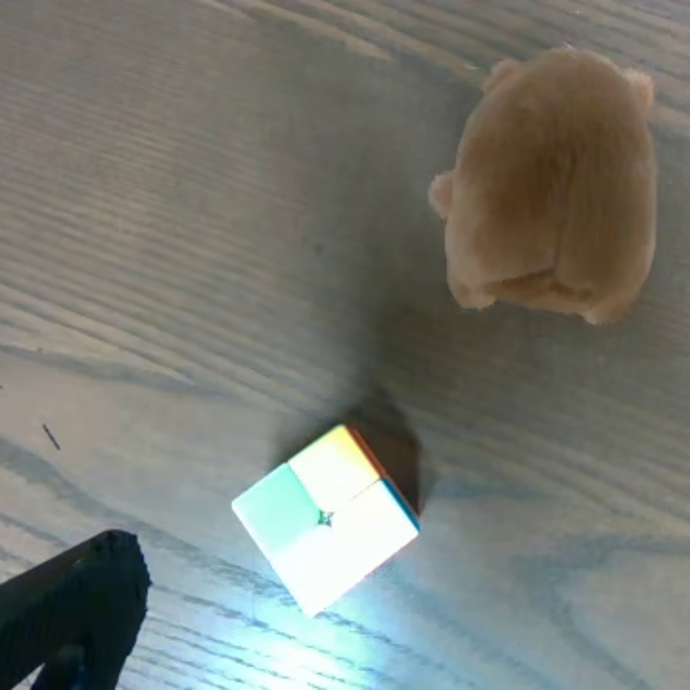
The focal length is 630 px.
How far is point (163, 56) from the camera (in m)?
0.309
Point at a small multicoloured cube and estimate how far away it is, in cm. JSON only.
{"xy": [324, 514], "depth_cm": 22.3}
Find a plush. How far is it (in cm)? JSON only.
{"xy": [543, 200], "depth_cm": 22.3}
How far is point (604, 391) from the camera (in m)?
0.286
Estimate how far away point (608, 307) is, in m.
0.255
